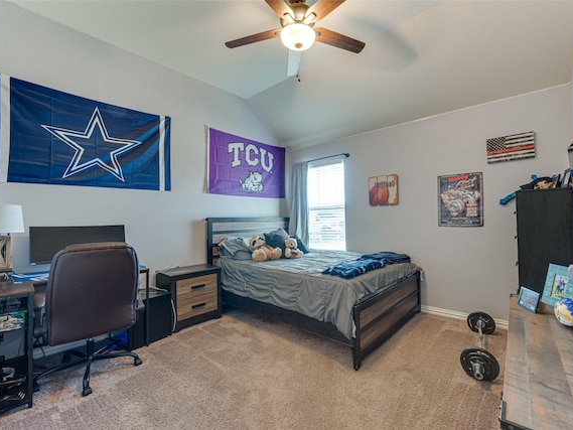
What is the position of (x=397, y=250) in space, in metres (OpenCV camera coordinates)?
(1.49, 0.47, 3.59)

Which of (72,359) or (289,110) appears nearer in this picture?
(72,359)

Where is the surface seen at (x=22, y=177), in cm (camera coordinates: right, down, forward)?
(-229, -32, 240)

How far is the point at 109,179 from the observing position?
9.36 feet

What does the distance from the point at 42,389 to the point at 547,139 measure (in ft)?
15.8

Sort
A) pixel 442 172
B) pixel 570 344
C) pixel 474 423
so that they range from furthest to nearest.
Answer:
pixel 442 172, pixel 474 423, pixel 570 344

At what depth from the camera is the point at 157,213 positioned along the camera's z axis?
323 centimetres

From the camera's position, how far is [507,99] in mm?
2822

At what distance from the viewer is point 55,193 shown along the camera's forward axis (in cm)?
255

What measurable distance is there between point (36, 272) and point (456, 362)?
364cm

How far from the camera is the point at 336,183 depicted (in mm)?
4280

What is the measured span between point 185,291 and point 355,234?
8.01ft

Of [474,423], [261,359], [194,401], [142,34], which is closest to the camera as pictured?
[474,423]

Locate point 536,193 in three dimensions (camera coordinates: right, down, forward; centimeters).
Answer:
(200, -17, 211)

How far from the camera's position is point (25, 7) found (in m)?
2.39

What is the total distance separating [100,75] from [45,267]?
6.43ft

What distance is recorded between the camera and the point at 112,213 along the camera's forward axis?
2878 mm

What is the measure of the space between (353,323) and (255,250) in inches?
66.3

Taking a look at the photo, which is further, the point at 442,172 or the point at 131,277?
the point at 442,172

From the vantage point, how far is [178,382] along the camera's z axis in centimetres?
202

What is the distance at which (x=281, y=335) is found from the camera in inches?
109

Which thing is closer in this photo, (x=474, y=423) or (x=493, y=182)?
(x=474, y=423)

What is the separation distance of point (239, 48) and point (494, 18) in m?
2.37
